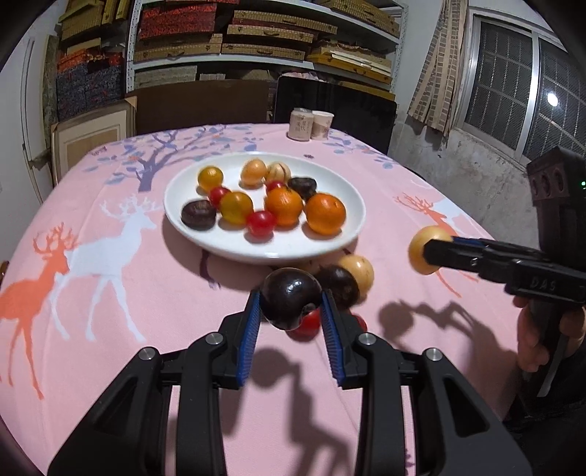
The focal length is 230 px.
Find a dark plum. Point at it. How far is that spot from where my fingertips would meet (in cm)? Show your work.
Where the fingertips would meet: at (289, 300), depth ~ 13.1 cm
Dark plum: at (289, 291), depth ~ 10.6 cm
Ahead = object depth - fingertip depth = 10.6 - 13.1 = -2.5 cm
Right of the fingertips ~ 0.0 cm
Down from the fingertips ~ -1.1 cm
Distance = sqrt(ahead**2 + right**2 + down**2) = sqrt((-2.5)**2 + 0.0**2 + (-1.1)**2) = 2.7 cm
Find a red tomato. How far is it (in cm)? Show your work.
Pixel: (261, 223)
Edges: (247, 226), (276, 221)
Size in pixels = sqrt((276 - 247)**2 + (226 - 221)**2) = 29 px
True size ~ 3.1 cm
Depth = focal length * true size / size in pixels = 230 * 3.1 / 29 = 24.6 cm
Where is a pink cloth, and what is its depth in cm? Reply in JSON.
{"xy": [292, 415], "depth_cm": 12.1}
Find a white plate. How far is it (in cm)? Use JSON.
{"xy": [293, 245], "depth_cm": 24.3}
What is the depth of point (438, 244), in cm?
13.0
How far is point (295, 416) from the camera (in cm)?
12.1
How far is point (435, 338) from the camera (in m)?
0.177
